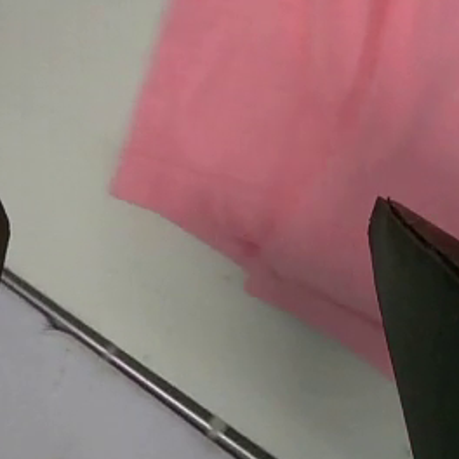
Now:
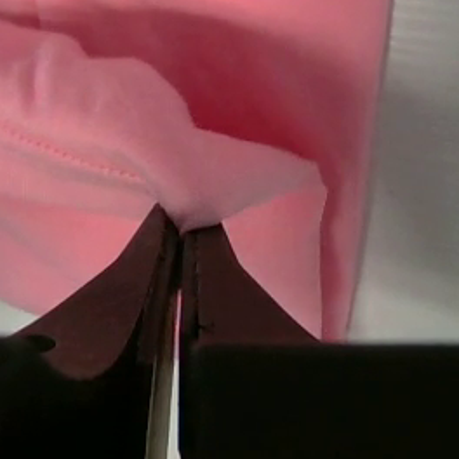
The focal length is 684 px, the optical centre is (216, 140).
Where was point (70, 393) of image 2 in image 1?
on the gripper
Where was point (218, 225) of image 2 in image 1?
on the gripper
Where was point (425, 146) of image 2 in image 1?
out of view
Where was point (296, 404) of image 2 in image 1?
on the gripper
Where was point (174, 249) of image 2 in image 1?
on the gripper
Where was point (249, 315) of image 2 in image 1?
on the gripper
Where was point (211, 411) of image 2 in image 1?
on the gripper
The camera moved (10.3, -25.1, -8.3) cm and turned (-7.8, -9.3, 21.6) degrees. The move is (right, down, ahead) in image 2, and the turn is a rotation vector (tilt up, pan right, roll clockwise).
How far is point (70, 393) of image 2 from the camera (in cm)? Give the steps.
Match in image 1: it moves with the camera, so can't triangulate
Depth by eye ≈ 4.3 cm
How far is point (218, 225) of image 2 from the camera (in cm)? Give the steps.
Match in image 1: it moves with the camera, so can't triangulate
Depth by eye ≈ 12.8 cm
